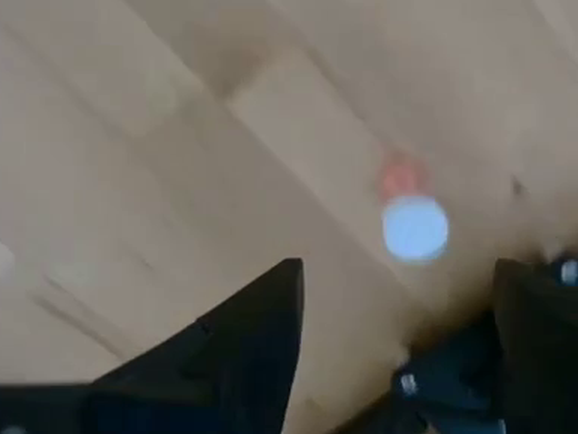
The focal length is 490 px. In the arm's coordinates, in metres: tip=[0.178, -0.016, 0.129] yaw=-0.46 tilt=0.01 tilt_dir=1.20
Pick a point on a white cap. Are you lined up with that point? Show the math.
White cap: at (411, 226)
Going straight down, the gripper lands at: (382, 133)
Gap right in the picture ~ 0.010 m
Gap up in the picture ~ -0.025 m
Picture right, in the arm's axes = (cos(yaw), sin(yaw)) = (cos(-0.46), sin(-0.46)) = (0.896, -0.444)
Picture up, in the arm's axes = (-sin(yaw), cos(yaw)) = (0.444, 0.896)
Move = gap right * picture right + gap up * picture up = 0.010 * (0.896, -0.444) + (-0.025) * (0.444, 0.896) = (-0.002, -0.027) m
New position = tip + move = (0.178, -0.016) + (-0.002, -0.027) = (0.176, -0.043) m
Distance to move = sqrt((-0.002)**2 + (-0.027)**2) = 0.027 m
Lined up (within 0.02 m)? 0.027 >= 0.02, so no
